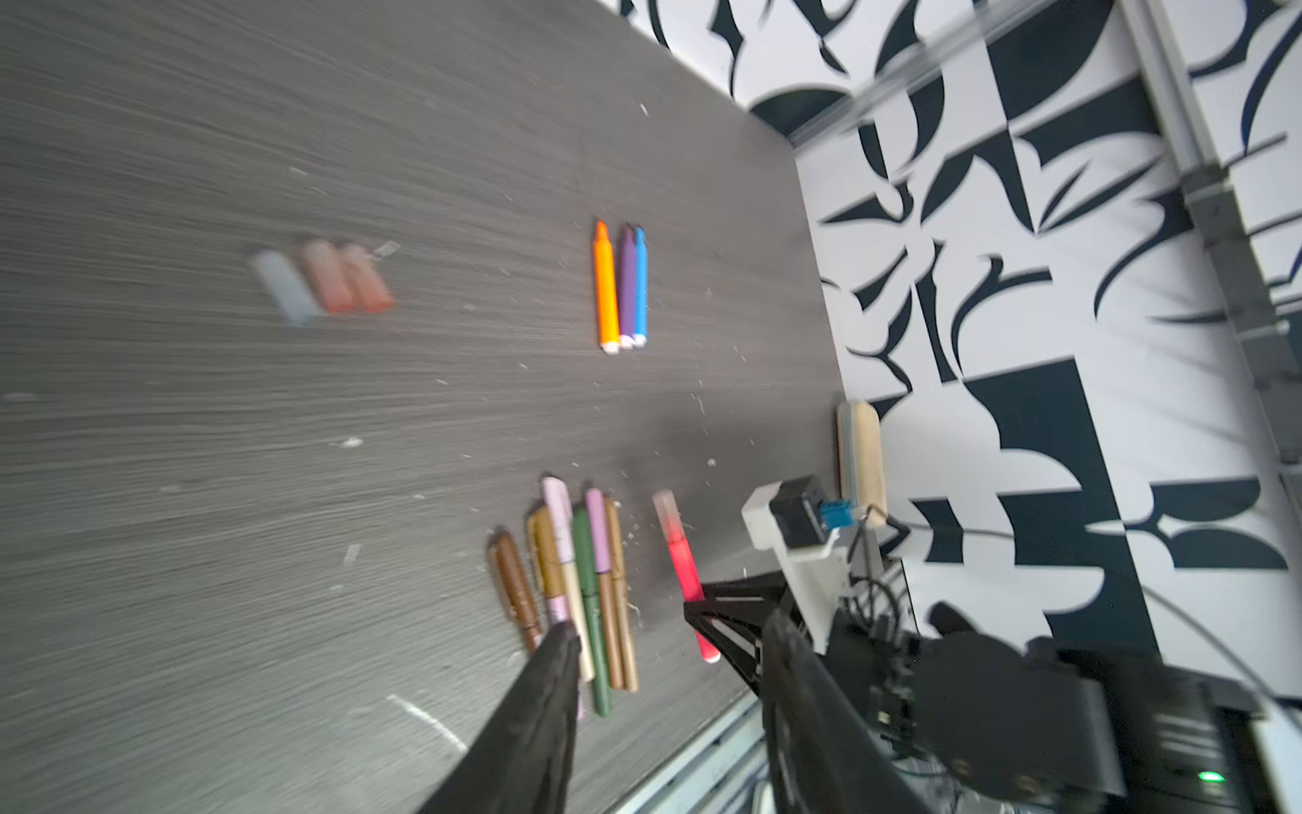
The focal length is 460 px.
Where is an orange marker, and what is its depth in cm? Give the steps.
Pixel: (607, 309)
Endpoints: (602, 221), (610, 353)
Apparent span = sqrt((610 - 602)^2 + (353 - 221)^2) = 132 px
True span: about 12.0 cm
Depth = focal length * true span / apparent span = 460 * 12.0 / 132 = 41.8 cm
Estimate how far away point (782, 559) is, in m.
0.276
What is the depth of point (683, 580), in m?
0.355
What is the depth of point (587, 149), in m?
0.452
